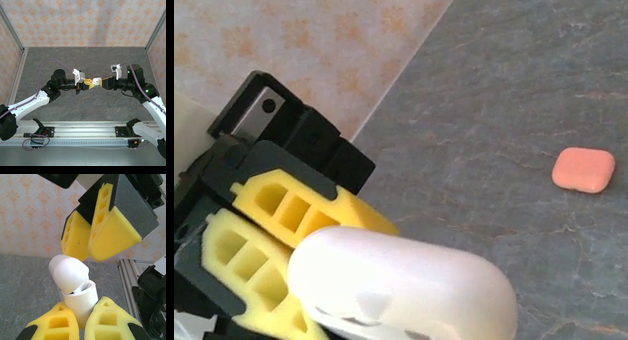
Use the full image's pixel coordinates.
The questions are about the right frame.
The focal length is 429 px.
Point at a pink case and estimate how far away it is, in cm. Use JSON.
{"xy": [584, 170], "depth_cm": 42.3}
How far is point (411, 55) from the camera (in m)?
0.77
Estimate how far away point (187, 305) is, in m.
0.17
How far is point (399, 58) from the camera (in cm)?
84.7
